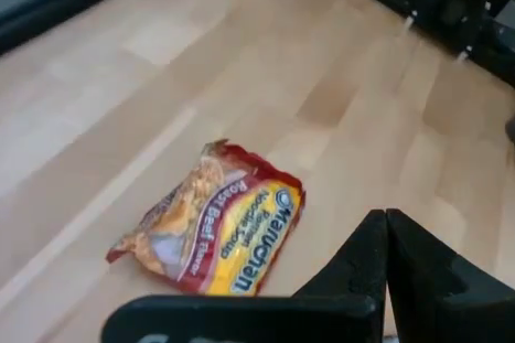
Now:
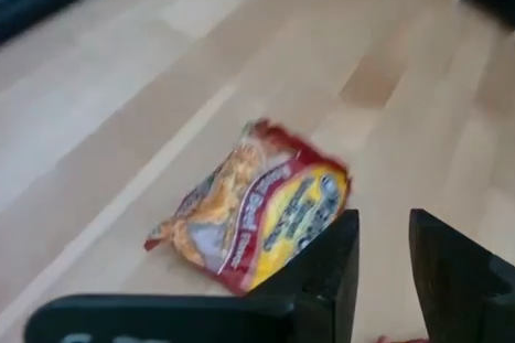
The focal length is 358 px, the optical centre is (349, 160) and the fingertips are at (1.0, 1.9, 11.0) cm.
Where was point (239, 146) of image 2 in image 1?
[199, 164]
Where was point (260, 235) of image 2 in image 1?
[218, 244]
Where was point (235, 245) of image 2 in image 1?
[194, 253]
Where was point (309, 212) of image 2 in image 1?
[264, 222]
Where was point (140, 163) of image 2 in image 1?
[104, 182]
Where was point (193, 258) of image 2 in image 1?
[154, 267]
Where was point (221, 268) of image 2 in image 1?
[180, 275]
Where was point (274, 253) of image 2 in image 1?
[230, 260]
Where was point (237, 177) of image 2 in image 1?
[196, 191]
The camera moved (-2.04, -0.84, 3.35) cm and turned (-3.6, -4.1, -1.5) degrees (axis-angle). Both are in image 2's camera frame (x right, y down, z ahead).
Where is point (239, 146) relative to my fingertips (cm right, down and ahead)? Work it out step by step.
Match in image 1: (199, 164)
Lens distortion: small
With the camera's turn undone = (199, 164) rotated by (3.6, 4.1, 1.5) degrees = (228, 138)
Parallax in x = 228 - 239 = -11 px
Pixels from centre = 228 - 349 = -121 px
Depth = (focal length * move right - pixels from centre * move ahead) / parallax = (358 * (-2.04) - (-121) * 3.35) / (-11) = (-730.32 - (-405.35)) / (-11) = -324.97 / (-11) = 29.5 cm
Right of the camera = (x - centre x) * depth / focal length = (239 - 349) * 29.5 / 358 = -9.1 cm
Down from the camera = (y - centre y) * depth / focal length = (146 - 160) * 29.5 / 358 = -1.2 cm
From the fingertips = (right, down, depth) - fingertips = (-9.1, -1.2, 29.5) - (1.0, 1.9, 11.0) = (-10.1, -3.1, 18.5) cm
If I closed now, would that point be between the fingertips? no
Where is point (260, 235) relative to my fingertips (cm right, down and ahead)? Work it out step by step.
Match in image 1: (218, 244)
Lens distortion: small
With the camera's turn undone = (218, 244) rotated by (3.6, 4.1, 1.5) degrees = (246, 216)
Parallax in y = 216 - 235 = -19 px
Pixels from centre = 216 - 160 = 56 px
Depth = (focal length * move down - pixels from centre * move ahead) / parallax = (358 * (-0.84) - 56 * 3.35) / (-19) = (-300.72 - 187.6) / (-19) = -488.32 / (-19) = 25.7 cm
Right of the camera = (x - centre x) * depth / focal length = (260 - 349) * 25.7 / 358 = -6.4 cm
Down from the camera = (y - centre y) * depth / focal length = (235 - 160) * 25.7 / 358 = 5.4 cm
From the fingertips = (right, down, depth) - fingertips = (-6.4, 5.4, 25.7) - (1.0, 1.9, 11.0) = (-7.4, 3.5, 14.7) cm
If I closed now, would that point be between the fingertips? no
